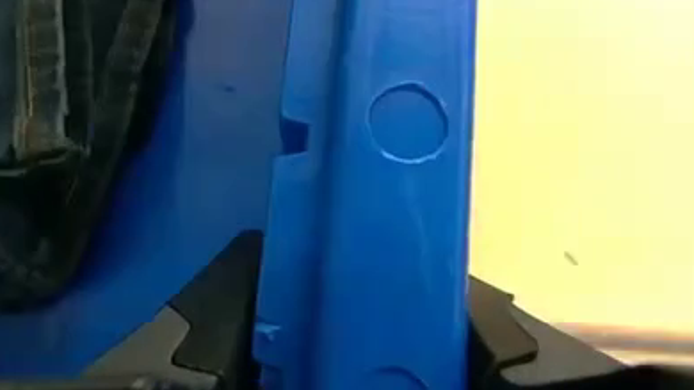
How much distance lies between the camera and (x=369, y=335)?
67mm

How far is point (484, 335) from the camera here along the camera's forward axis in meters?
0.07

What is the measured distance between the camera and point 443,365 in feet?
0.22

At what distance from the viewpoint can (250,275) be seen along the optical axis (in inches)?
3.19

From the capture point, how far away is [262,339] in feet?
0.23

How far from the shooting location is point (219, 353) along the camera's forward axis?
6.1 cm

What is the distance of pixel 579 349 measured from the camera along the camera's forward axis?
2.66 inches

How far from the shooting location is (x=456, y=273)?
0.07 meters

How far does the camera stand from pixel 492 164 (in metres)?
0.36
